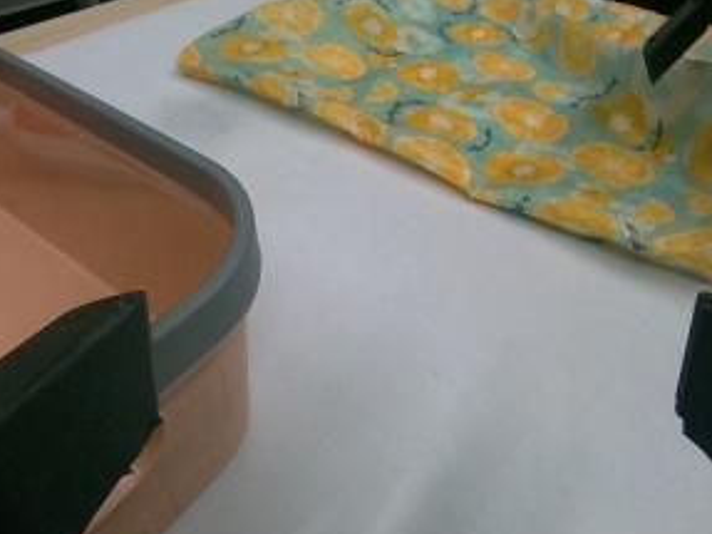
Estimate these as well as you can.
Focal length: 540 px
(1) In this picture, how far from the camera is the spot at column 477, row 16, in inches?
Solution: around 18.4 inches
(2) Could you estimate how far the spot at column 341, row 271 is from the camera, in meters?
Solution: around 0.249 meters
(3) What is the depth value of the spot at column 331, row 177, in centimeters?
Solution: around 29.9 centimeters
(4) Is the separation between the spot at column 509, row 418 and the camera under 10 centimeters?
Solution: no
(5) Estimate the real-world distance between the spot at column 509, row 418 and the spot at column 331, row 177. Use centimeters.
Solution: around 16.2 centimeters
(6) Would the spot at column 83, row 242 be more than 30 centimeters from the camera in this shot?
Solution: no
